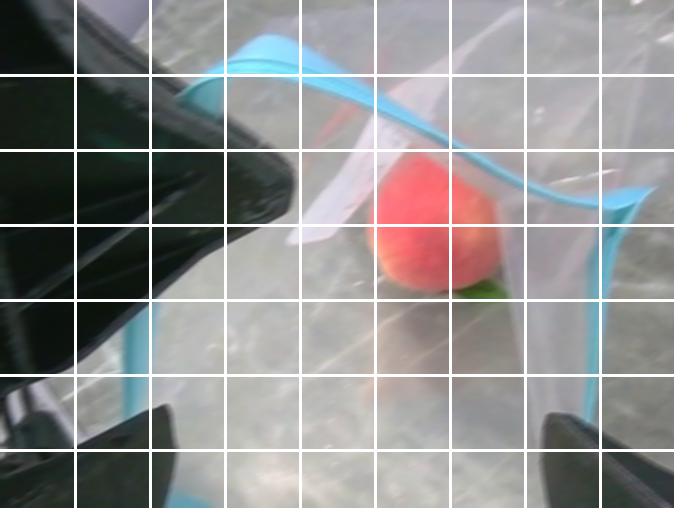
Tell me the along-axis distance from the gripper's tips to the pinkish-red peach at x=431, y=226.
16.7 centimetres
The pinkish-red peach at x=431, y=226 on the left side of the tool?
no
